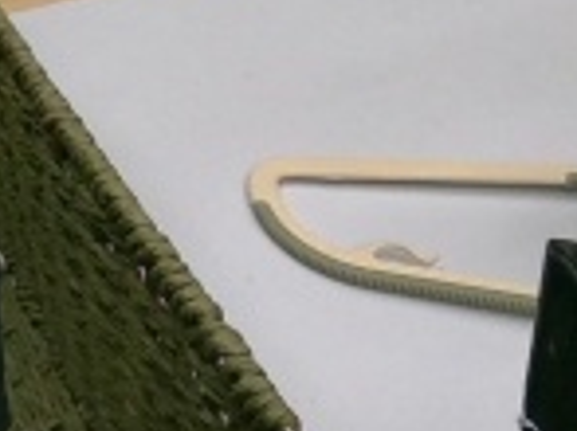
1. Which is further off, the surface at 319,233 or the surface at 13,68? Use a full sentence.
Of the surface at 319,233 and the surface at 13,68, the one with the larger depth is the surface at 319,233.
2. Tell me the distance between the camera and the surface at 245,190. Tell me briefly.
The surface at 245,190 lies at roughly 37cm from the camera.
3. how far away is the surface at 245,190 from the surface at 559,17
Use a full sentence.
The straight-line distance between the surface at 559,17 and the surface at 245,190 is 24cm.
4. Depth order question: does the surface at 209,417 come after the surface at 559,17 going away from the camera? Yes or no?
no
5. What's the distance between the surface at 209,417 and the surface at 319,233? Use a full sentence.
The straight-line distance between the surface at 209,417 and the surface at 319,233 is 19cm.
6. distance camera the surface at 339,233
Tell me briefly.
The surface at 339,233 is at a depth of 35cm.
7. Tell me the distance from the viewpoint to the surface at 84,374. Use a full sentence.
From the viewpoint of this photo, the surface at 84,374 is 25cm away.
